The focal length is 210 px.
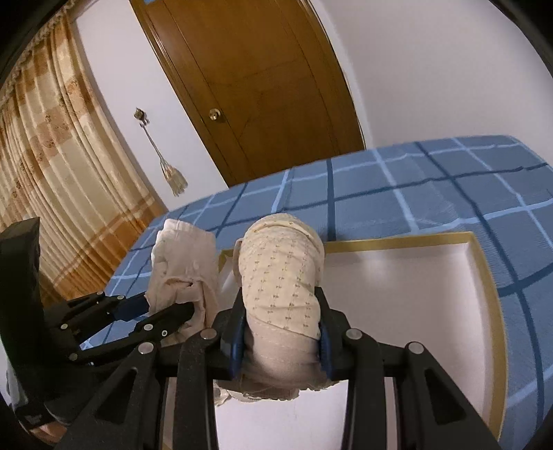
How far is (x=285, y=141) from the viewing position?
45.09 inches

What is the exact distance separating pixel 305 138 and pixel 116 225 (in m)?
1.330

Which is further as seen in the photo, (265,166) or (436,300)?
(265,166)

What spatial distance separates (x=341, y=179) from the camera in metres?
0.363

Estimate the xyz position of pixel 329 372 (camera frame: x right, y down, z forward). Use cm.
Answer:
(1.7, 4.6, 6.1)

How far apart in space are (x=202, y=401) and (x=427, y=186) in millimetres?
350

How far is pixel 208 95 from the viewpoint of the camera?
90.9 cm

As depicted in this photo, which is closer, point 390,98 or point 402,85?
point 402,85

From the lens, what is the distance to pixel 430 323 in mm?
138

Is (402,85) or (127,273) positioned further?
(402,85)

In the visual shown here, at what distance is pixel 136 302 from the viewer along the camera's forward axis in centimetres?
14.2

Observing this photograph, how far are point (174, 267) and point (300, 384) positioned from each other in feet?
0.431

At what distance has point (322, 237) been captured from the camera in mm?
272

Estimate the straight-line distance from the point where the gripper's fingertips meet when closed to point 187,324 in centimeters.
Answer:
8.2

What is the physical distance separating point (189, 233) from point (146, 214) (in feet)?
3.891

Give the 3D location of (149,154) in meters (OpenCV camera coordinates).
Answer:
(-0.778, -0.501, 1.027)

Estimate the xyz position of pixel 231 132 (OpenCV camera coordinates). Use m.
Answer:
(-0.271, -0.594, 1.063)

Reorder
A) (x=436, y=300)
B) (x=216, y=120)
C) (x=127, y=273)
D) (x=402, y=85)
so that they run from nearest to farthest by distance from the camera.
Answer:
(x=436, y=300), (x=127, y=273), (x=402, y=85), (x=216, y=120)

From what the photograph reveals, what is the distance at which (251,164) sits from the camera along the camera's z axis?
1195 mm

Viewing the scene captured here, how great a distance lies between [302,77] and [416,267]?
3.903 ft

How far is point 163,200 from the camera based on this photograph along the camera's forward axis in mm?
1215

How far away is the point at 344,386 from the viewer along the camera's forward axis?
0.442 ft

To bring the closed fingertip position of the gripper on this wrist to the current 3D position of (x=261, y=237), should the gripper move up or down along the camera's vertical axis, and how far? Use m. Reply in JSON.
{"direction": "up", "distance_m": 0.037}

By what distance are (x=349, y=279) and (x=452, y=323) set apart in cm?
11.7

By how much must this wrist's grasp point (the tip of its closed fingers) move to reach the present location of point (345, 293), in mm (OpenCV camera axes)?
(64, 17, 69)

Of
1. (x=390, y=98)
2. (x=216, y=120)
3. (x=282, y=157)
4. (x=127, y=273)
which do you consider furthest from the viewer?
(x=282, y=157)

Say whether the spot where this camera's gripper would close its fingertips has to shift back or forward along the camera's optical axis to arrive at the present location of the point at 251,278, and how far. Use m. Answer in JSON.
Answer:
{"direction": "back", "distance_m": 0.030}
